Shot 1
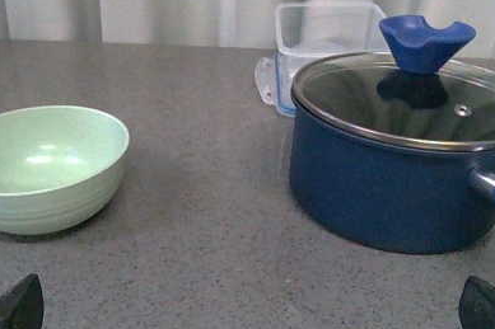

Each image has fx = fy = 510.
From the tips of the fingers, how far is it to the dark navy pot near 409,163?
24.1 cm.
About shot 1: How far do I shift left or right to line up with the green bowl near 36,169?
Left: 14.6 cm.
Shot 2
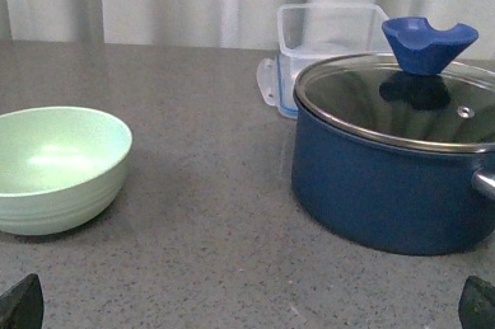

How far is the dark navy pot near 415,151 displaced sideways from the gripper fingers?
Right: 11.9 cm.
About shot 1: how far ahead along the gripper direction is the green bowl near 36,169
29.2 cm.
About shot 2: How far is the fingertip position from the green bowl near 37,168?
35.6 cm.
